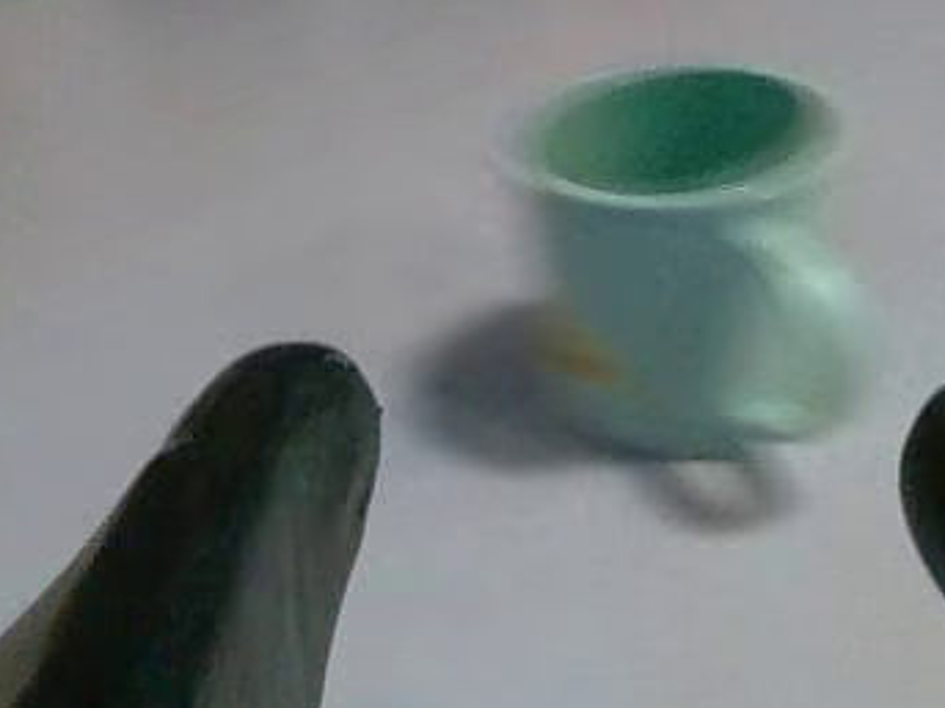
(1) Planning a pinch grasp: is the green mug narrower than the 14 cm finger gap?
Solution: Yep
(2) Next: overall length of the green mug. (in cm) No need to be exact.
Solution: 11 cm
(3) The green mug is how far from the camera (cm)? No need to be exact.
Solution: 25 cm
